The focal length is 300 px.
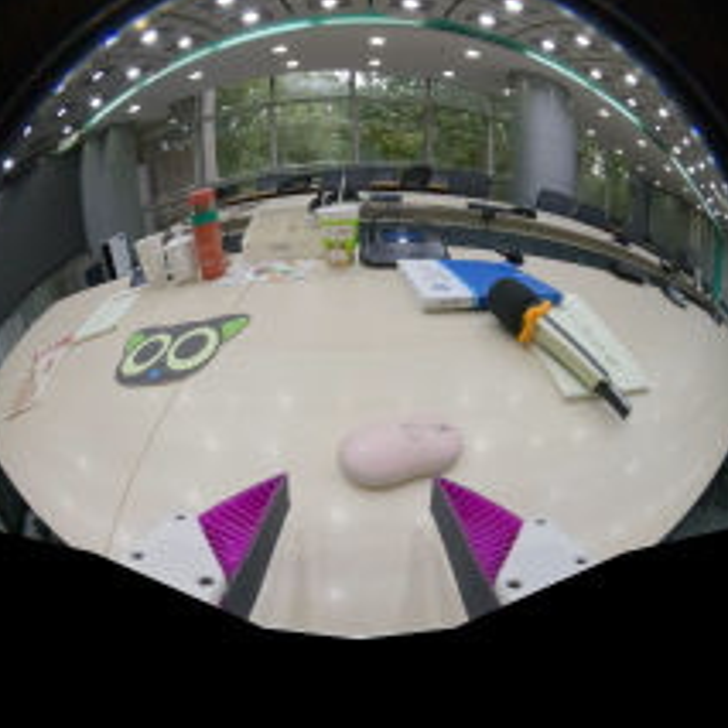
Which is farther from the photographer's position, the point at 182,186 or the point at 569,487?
the point at 182,186

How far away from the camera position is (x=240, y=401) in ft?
1.007

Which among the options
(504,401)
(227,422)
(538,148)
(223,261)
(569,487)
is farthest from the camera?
(538,148)

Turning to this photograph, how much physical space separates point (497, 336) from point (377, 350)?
0.181m

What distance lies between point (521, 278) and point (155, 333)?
701 millimetres

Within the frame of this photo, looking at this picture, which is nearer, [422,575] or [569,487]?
[422,575]

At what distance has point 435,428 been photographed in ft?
0.797

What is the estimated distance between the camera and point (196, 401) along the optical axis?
30.4cm

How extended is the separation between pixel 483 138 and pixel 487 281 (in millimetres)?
5373

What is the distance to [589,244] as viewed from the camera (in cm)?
153.4

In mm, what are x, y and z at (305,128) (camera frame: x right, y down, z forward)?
(-937, -3902, 3694)

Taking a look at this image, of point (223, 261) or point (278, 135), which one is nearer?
point (223, 261)

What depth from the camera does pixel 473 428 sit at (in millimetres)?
275

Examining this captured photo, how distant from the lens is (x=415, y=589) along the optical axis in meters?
0.158

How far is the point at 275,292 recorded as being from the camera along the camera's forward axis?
537mm

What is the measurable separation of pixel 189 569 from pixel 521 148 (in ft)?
14.787

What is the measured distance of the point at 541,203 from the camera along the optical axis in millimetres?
2610

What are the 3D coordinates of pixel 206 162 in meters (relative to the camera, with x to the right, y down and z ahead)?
(-2.740, -3.566, 3.768)

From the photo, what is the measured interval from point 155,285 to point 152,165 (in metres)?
5.467

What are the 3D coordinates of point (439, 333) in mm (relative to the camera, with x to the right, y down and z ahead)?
(106, -44, 414)

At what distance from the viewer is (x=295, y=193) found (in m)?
2.468

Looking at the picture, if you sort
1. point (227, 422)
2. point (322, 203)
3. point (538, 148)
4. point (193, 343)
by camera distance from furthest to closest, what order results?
1. point (538, 148)
2. point (322, 203)
3. point (193, 343)
4. point (227, 422)

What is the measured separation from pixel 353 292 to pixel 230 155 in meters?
5.267
